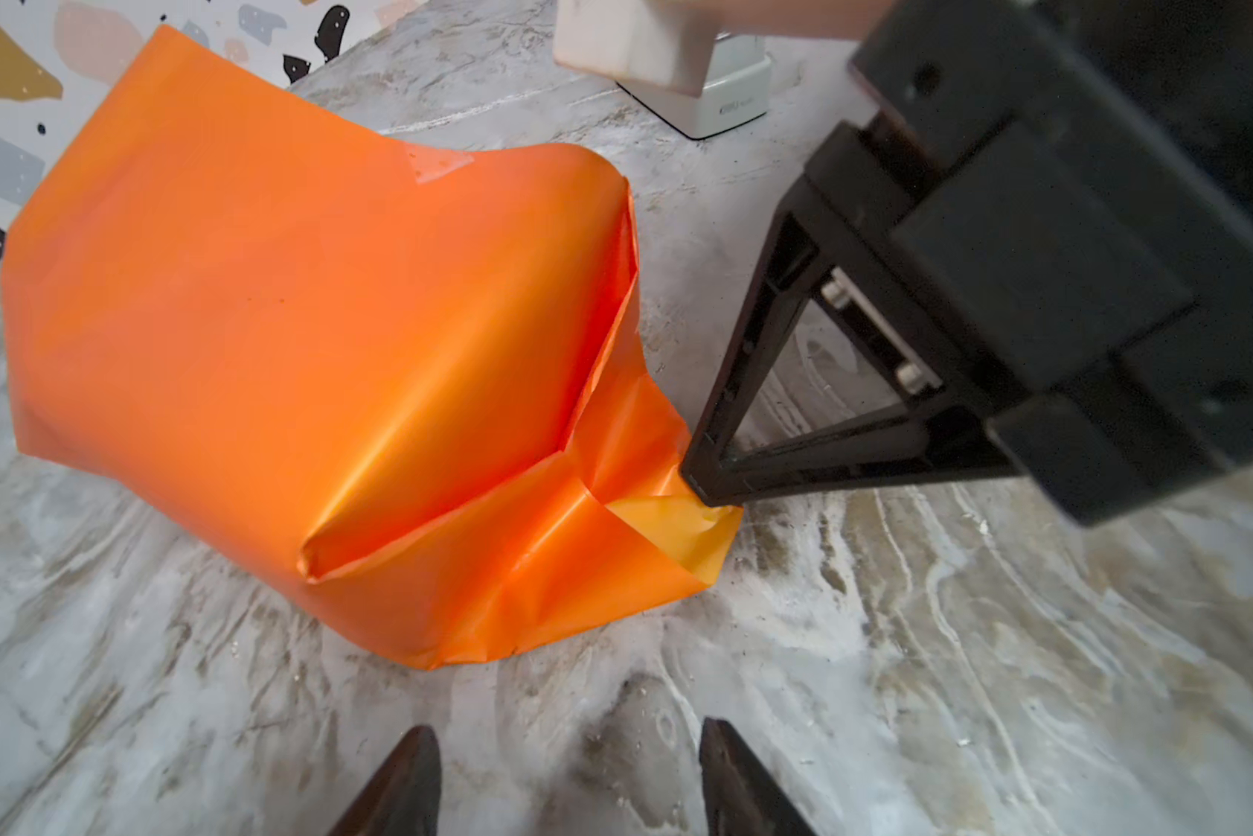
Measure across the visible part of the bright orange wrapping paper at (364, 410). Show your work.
Physical size ≈ 12.6 cm
Opposite edges: (307, 610), (439, 151)
Apparent size = √((439 − 307)² + (610 − 151)²) = 478 px
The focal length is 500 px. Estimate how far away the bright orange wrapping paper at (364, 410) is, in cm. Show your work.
Depth = focal length × physical size ÷ apparent size = 500 × 12.6 ÷ 478 = 13.2 cm
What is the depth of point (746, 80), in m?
0.274
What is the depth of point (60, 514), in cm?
21.6
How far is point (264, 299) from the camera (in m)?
0.133
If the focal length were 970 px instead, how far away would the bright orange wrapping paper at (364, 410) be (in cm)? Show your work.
Depth = focal length × physical size ÷ apparent size = 970 × 12.6 ÷ 478 = 25.6 cm
